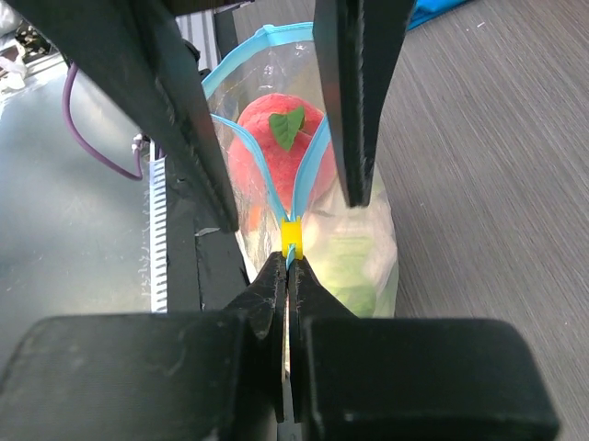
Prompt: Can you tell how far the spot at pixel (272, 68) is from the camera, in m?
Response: About 0.279 metres.

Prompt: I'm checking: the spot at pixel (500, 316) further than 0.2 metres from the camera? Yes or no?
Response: Yes.

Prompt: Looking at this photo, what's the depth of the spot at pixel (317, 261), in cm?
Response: About 23.4 centimetres.

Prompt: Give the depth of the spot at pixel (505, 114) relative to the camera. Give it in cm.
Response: About 41.2 centimetres.

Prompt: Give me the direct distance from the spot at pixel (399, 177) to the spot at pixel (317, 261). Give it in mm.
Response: About 225 millimetres.

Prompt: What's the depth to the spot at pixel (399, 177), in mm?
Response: About 418 millimetres.

